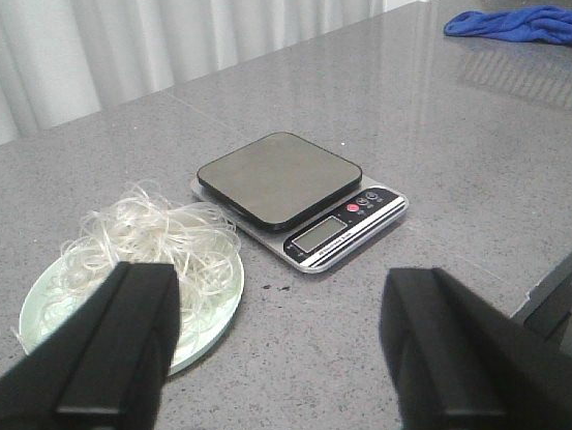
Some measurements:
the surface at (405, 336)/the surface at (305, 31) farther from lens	The surface at (305, 31).
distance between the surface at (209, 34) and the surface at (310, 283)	57cm.
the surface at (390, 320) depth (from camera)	11cm.
